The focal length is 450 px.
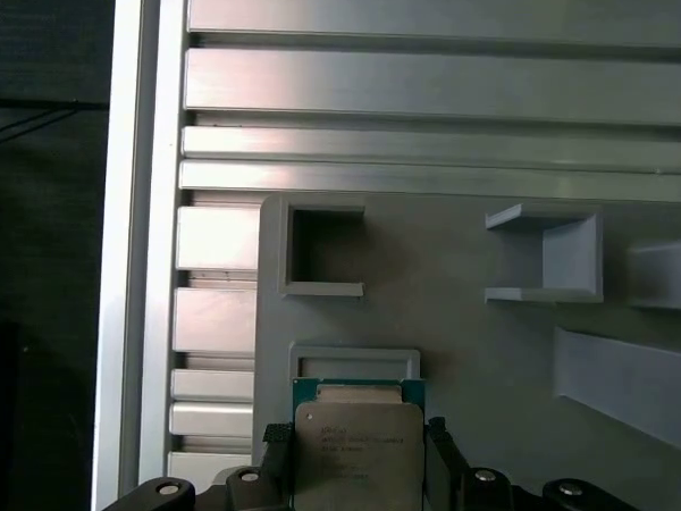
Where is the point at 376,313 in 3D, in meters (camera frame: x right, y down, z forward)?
(0.017, 0.028, 0.212)

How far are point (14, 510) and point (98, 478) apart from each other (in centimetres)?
112.9

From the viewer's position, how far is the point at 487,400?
21.1cm

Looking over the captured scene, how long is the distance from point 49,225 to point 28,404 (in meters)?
0.43

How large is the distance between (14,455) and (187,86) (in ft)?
3.88

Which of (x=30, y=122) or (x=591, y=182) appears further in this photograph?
(x=30, y=122)

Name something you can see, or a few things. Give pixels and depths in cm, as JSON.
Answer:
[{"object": "cpu", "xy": [359, 469], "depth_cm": 14.5}]

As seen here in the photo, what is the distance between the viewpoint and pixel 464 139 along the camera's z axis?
22.6cm

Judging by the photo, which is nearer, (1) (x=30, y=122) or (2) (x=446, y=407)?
(2) (x=446, y=407)

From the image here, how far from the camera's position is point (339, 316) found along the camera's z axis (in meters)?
0.21

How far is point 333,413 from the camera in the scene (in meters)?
0.15

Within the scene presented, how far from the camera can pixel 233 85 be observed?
22.5 cm

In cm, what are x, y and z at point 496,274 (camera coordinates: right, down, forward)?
(7.4, 0.9, 21.5)

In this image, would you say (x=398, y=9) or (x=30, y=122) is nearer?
(x=398, y=9)

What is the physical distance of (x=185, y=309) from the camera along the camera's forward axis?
21.8 centimetres

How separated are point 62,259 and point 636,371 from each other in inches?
46.50

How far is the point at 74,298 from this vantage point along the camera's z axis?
1048mm

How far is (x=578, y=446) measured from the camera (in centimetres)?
21.1
